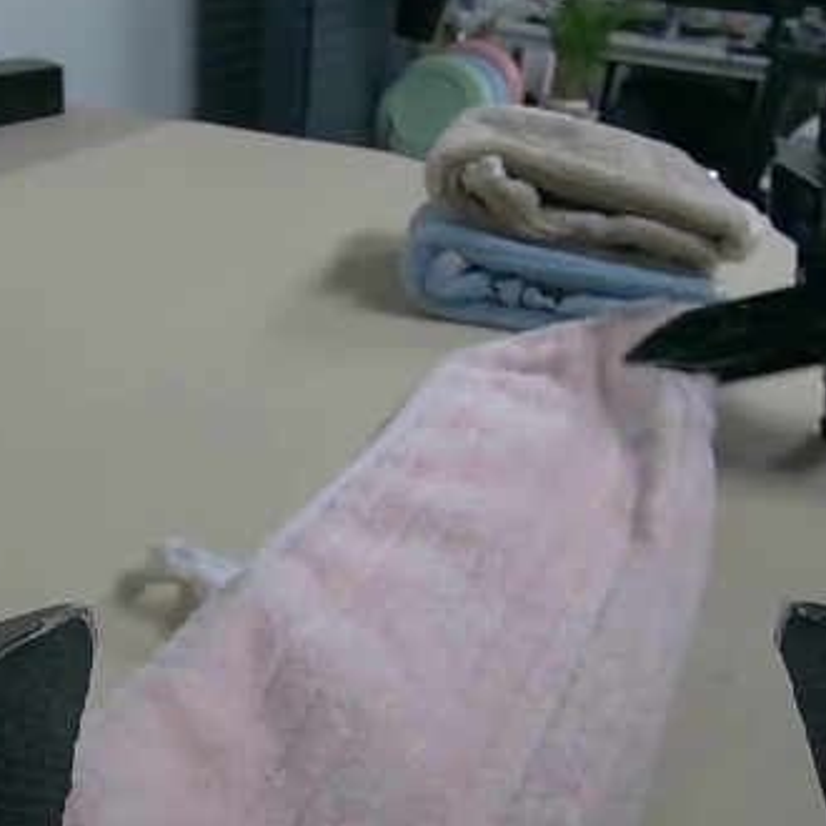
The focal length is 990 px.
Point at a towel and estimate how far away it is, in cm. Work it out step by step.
Pixel: (354, 809)
Edges: (135, 681), (634, 817)
Size in pixels = √((634 − 135)² + (817 − 681)²) = 517 px
Physical size ≈ 11.6 cm
Distance from the camera = focal length × physical size ÷ size in pixels = 990 × 11.6 ÷ 517 = 22.2 cm
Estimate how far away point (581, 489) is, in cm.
34.2
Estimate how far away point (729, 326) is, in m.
0.392
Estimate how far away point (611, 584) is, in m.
0.297
